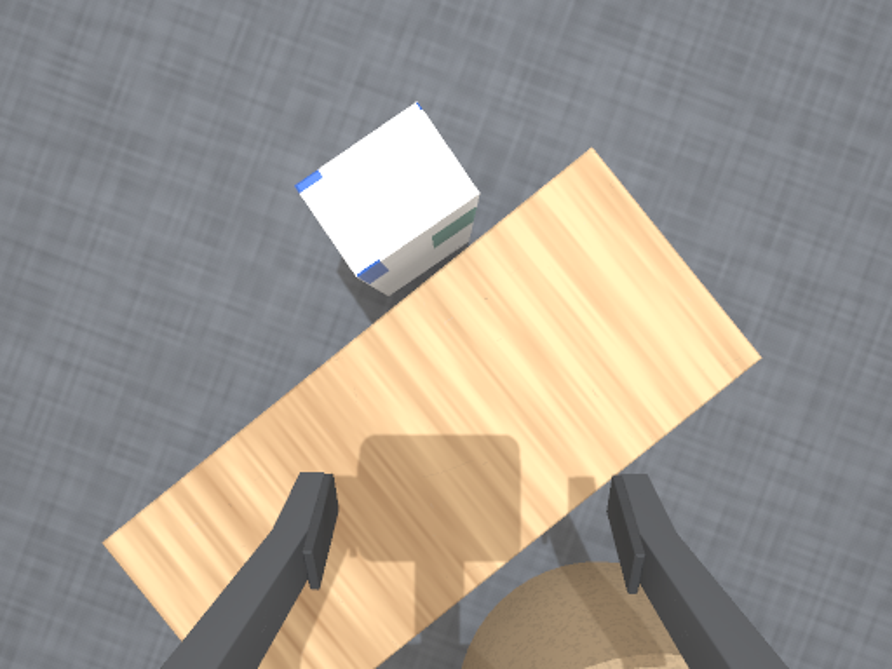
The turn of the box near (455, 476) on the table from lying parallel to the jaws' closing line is 39°.
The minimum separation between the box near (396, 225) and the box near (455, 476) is 0.3in.
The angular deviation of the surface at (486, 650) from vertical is 1°.
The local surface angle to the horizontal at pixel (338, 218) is 0°.
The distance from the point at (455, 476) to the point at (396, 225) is 3.6in.
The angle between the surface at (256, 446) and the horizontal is 0°.
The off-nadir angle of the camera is 0°.
